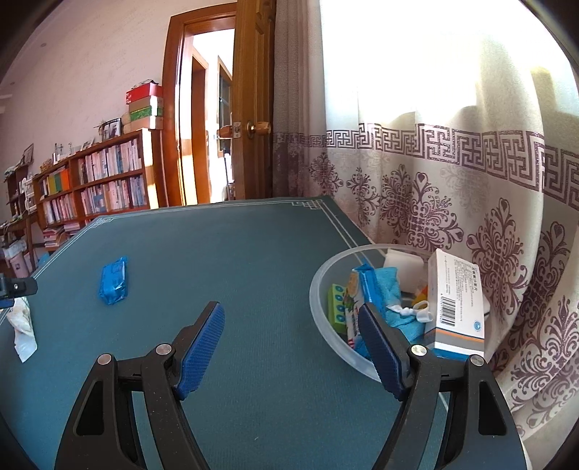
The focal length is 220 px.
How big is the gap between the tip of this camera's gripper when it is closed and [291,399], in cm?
8.9

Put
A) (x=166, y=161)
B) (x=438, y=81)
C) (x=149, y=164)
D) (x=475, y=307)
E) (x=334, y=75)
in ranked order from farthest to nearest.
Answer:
1. (x=166, y=161)
2. (x=149, y=164)
3. (x=334, y=75)
4. (x=438, y=81)
5. (x=475, y=307)

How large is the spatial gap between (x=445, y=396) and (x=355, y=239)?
11.93 inches

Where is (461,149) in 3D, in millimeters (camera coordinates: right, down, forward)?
(221, -124, 206)

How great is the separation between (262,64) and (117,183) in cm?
122.6

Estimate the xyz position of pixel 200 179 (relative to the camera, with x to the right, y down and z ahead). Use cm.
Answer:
(-104.0, -75.6, 235.3)

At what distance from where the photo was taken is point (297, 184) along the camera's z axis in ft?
3.23

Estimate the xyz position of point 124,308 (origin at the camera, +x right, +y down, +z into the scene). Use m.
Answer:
(-0.219, 0.083, 0.225)

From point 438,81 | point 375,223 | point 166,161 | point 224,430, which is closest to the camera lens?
point 224,430

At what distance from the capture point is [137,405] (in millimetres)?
120

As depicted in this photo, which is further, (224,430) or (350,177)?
(350,177)

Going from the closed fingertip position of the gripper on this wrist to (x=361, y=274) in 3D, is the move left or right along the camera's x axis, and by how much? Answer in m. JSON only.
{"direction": "right", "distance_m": 0.064}

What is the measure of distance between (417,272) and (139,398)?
1.053 ft

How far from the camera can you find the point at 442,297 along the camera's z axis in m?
0.15

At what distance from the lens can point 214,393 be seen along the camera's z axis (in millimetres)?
148

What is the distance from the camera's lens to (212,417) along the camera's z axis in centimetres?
12.7

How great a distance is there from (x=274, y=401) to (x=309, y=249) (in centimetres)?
25.1

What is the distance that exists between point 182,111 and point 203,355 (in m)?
1.66

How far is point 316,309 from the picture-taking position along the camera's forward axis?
0.20 meters

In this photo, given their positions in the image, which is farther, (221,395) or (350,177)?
(350,177)

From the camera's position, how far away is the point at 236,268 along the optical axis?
1.040ft

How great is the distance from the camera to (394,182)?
397 millimetres

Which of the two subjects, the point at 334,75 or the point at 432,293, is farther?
the point at 334,75

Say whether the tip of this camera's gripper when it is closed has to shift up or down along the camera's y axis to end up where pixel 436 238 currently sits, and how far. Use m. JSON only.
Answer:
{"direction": "up", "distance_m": 0.046}

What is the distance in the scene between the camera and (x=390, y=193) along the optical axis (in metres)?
0.41

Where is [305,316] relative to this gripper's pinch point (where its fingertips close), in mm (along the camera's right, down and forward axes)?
(15, 41, 105)

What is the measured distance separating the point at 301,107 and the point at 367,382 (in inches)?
39.38
